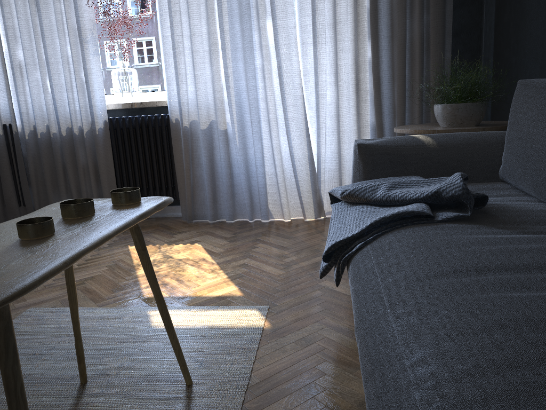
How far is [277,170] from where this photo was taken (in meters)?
3.09

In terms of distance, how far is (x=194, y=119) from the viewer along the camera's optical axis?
3.17 metres

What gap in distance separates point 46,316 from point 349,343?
119cm

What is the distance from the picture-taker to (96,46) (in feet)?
10.3

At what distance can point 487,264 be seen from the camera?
967 millimetres

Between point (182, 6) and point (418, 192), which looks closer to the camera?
point (418, 192)

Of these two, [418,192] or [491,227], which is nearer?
[491,227]

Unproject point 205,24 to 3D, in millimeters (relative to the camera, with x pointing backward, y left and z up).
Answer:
(-3019, 431, 1201)

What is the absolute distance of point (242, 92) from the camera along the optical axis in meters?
3.08

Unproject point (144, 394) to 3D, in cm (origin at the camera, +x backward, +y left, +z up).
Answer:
(-131, 36, -50)

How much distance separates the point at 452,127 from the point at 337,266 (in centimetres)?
115

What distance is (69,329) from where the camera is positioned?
5.70 feet

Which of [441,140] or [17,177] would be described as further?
[17,177]

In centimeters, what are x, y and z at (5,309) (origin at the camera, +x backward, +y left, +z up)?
(-68, 39, -14)

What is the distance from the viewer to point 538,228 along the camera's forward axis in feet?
3.97

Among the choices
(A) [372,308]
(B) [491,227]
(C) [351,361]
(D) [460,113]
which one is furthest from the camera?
(D) [460,113]

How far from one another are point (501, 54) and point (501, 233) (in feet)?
6.47

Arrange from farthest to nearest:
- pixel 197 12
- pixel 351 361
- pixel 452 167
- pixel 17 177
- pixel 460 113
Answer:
pixel 17 177, pixel 197 12, pixel 460 113, pixel 452 167, pixel 351 361

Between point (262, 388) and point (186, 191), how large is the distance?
2.10 m

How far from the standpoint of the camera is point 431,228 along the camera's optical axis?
1.25 metres

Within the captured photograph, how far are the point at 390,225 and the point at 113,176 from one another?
8.15 feet

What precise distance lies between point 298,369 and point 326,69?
2099 millimetres

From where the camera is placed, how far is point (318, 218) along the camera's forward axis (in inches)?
125
